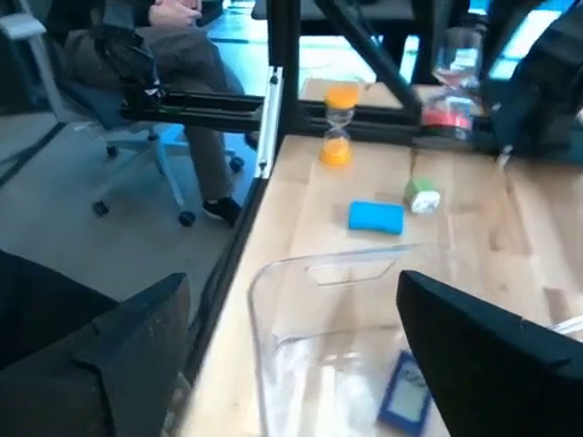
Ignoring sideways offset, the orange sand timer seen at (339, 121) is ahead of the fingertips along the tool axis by forty-four centimetres.
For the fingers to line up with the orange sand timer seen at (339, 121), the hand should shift nine centimetres to the right.
